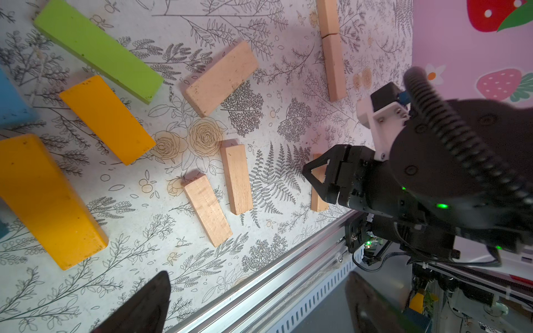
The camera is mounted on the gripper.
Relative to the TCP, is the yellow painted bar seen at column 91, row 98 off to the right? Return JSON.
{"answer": false}
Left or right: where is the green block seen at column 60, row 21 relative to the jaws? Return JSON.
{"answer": "left"}
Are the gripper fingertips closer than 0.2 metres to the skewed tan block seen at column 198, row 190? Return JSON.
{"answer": true}
